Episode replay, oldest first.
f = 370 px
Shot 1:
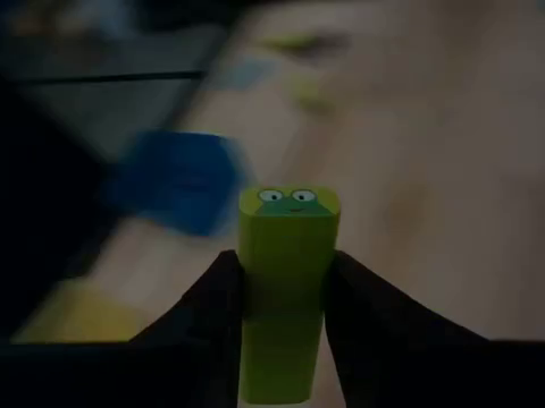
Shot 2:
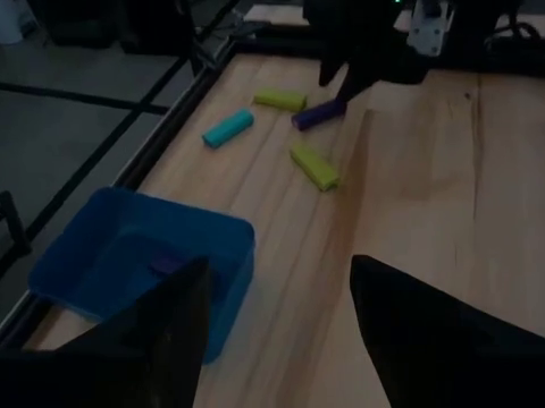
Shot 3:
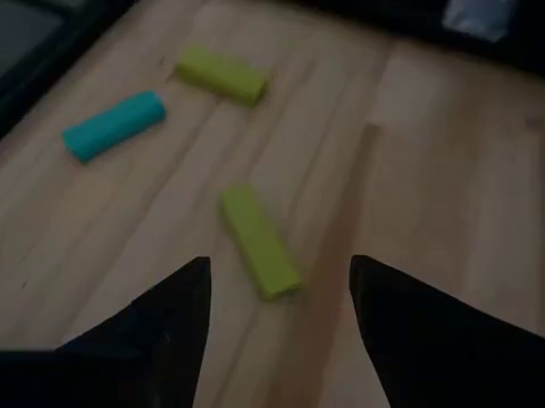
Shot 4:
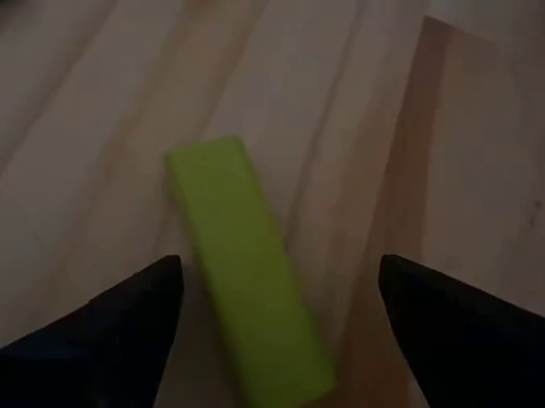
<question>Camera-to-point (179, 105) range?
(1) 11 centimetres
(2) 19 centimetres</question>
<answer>(1)</answer>
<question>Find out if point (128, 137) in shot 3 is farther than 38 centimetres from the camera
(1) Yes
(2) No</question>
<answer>(2)</answer>
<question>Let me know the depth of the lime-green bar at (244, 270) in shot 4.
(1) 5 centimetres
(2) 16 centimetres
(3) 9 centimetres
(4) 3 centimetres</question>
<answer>(3)</answer>
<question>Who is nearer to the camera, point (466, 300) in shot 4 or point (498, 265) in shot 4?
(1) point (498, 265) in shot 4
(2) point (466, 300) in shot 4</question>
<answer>(2)</answer>
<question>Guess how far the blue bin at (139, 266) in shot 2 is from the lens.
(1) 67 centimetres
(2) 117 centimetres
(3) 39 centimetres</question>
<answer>(3)</answer>
